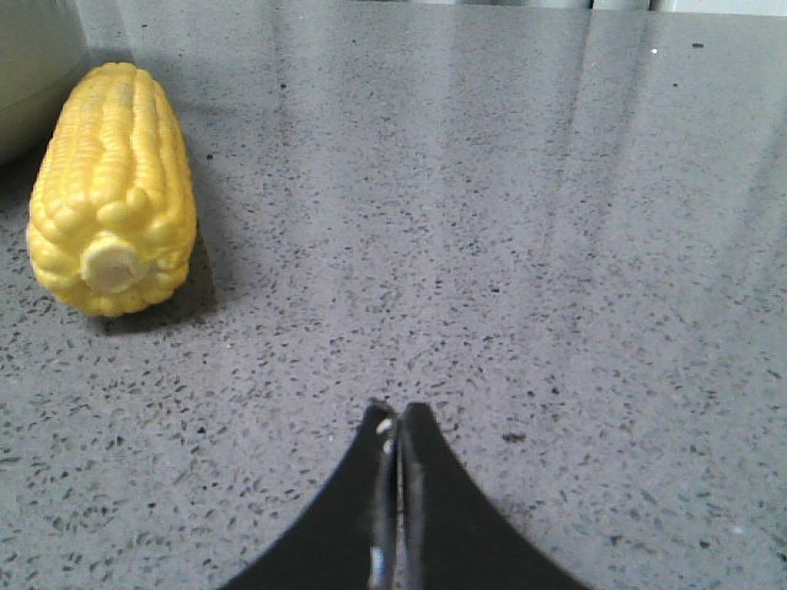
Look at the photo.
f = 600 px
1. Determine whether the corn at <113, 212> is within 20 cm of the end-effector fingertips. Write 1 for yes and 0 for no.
1
